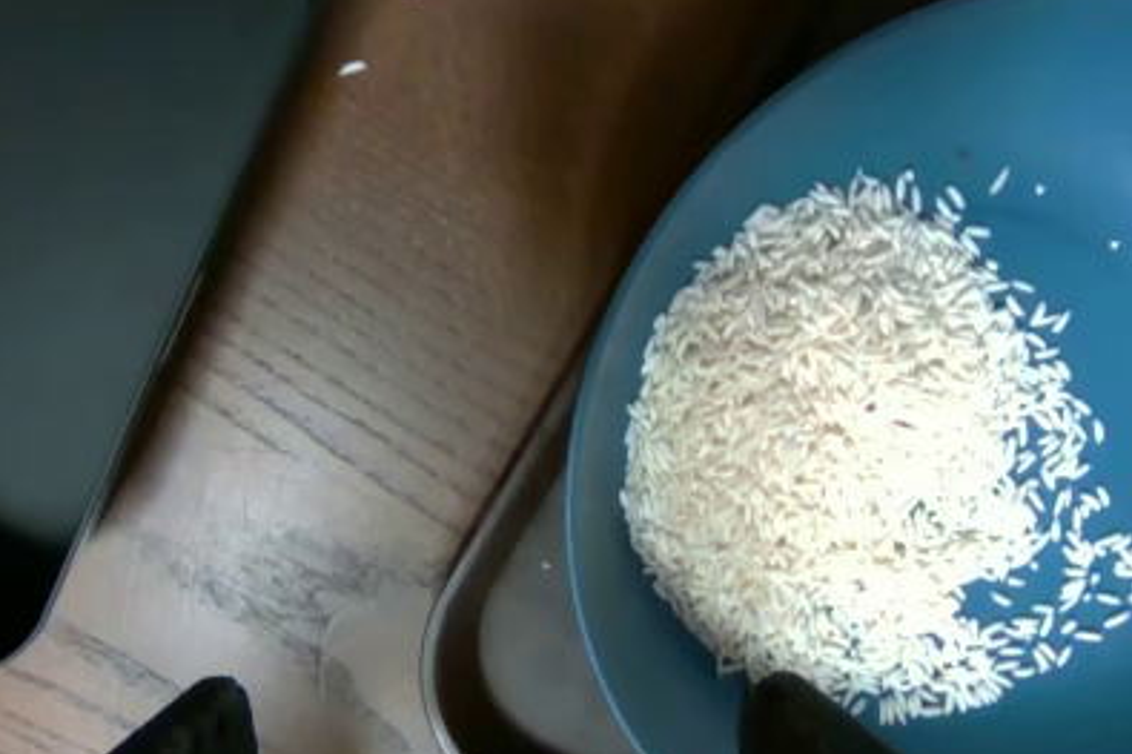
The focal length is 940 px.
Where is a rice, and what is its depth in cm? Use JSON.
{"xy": [846, 408], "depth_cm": 22.2}
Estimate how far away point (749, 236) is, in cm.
21.5
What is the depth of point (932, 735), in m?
0.24
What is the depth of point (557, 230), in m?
0.22
